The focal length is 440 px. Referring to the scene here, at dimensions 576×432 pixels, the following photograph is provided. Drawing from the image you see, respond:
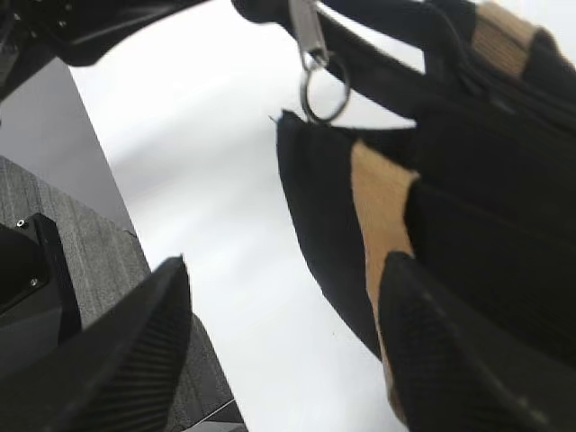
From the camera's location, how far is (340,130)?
17.0 centimetres

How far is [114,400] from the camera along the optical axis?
0.070 meters

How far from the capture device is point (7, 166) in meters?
1.663

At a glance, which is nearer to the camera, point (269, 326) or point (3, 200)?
point (269, 326)

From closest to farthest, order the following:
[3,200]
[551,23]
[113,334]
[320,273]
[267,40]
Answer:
[113,334]
[320,273]
[551,23]
[267,40]
[3,200]

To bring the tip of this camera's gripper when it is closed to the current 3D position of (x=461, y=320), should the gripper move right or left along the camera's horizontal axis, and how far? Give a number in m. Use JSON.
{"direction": "right", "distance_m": 0.034}

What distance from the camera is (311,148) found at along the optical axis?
0.591 ft

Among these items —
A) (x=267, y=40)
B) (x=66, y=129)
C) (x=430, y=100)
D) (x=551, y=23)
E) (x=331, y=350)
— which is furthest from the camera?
(x=66, y=129)

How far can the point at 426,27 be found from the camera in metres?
0.163

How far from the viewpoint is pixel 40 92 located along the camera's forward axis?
23.43 inches

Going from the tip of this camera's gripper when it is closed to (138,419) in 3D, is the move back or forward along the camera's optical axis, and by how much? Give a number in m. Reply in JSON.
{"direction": "back", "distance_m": 0.040}

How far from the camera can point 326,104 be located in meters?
0.397

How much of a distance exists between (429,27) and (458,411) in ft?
0.440

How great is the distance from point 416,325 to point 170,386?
2.26 inches

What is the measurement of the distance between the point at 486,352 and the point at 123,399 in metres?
0.061

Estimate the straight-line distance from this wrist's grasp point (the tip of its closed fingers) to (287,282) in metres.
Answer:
0.219

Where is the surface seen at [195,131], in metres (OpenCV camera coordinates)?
(-0.093, -0.067, 0.437)

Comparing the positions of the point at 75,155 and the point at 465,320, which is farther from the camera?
the point at 75,155

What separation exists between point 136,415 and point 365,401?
0.774 feet

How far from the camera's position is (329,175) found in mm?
182

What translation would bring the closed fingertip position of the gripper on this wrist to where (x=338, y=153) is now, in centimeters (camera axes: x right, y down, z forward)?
(2.0, -4.3, 4.9)

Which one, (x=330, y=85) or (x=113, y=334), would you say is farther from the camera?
(x=330, y=85)

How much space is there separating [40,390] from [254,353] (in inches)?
10.68

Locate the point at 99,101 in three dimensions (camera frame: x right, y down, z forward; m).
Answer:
(-0.218, -0.113, 0.508)

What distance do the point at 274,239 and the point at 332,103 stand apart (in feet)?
0.441

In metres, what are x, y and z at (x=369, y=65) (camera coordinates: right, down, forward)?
(0.030, -0.051, 0.168)

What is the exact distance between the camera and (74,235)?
1402 mm
